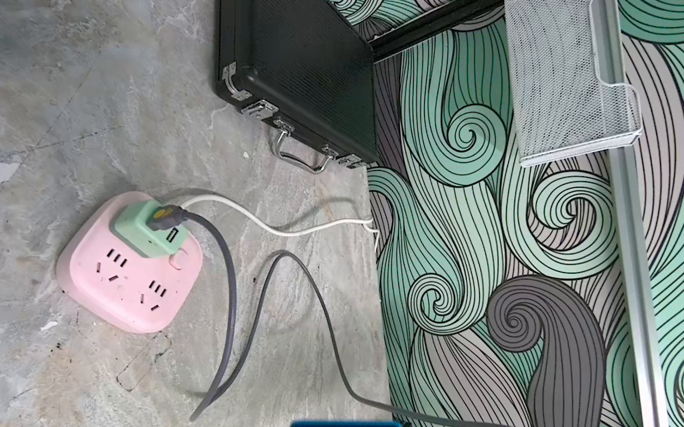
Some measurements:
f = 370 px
Which is nearest the camera out of pixel x=143, y=341 and pixel x=639, y=357? Answer: pixel x=143, y=341
hey which is further back, pixel x=556, y=107 or pixel x=67, y=411 Answer: pixel x=556, y=107
Next: depth of pixel x=604, y=264 minus depth of pixel x=146, y=210. In cm, please. Answer: 29.8 centimetres
Can you tell how far pixel x=196, y=361 is from the camera? In cm, please. Answer: 37.8 centimetres
Determine the distance from pixel x=196, y=361 to pixel x=604, y=264. In cm, please. Answer: 60.3 centimetres
How far would I have to move to get from pixel x=143, y=341 to pixel x=639, y=357 in a straight line? In cm, please. Answer: 64.9 centimetres
How far off is pixel x=556, y=107 from pixel x=67, y=411? In cm, please. Answer: 66.7 centimetres
